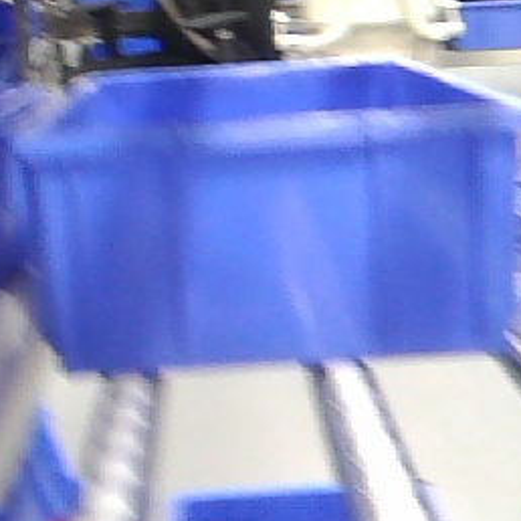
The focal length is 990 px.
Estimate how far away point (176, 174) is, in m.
0.653
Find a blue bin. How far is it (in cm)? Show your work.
Position in the image: (307, 213)
Edge pixels: (31, 227), (513, 198)
Span in the image = √((513 - 31)² + (227 - 198)²) = 483 px
Real span ≈ 32.1 cm
Depth = focal length · real span / span in the image = 990 · 32.1 / 483 = 65.8 cm
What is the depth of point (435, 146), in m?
0.648
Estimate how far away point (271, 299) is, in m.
0.676
